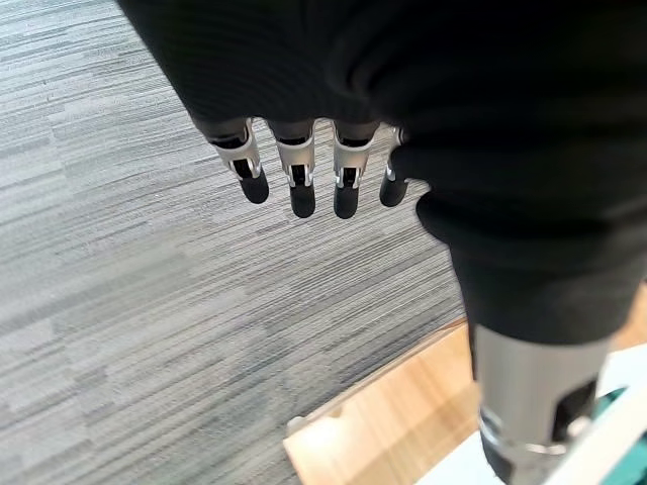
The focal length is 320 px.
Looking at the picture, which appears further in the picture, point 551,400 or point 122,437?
point 122,437

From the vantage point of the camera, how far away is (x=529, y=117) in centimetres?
4.3

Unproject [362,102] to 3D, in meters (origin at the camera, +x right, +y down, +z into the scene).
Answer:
(0.007, -0.034, 0.069)

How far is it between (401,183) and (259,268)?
547 mm

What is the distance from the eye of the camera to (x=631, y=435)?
0.377 ft

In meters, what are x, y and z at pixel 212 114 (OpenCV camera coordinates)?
(-0.030, -0.038, 0.082)

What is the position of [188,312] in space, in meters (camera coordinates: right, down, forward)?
(-0.271, 0.098, 0.609)

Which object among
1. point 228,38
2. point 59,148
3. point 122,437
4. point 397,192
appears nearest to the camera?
point 228,38

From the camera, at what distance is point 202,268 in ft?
2.127

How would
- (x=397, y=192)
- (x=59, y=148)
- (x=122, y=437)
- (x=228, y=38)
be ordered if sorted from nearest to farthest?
(x=228, y=38)
(x=397, y=192)
(x=122, y=437)
(x=59, y=148)

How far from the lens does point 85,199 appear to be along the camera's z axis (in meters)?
0.674

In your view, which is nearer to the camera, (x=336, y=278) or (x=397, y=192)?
(x=397, y=192)

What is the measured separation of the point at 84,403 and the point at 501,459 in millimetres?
666

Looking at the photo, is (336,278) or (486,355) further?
(336,278)

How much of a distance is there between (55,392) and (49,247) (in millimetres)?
282

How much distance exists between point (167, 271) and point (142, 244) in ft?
0.272

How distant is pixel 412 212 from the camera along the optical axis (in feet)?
2.516

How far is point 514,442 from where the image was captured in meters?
0.068

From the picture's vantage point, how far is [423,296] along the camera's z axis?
2.242 ft

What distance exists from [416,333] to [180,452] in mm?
468

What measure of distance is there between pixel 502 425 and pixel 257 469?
57.0cm

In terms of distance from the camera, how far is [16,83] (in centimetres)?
76.5

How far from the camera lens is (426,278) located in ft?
2.301
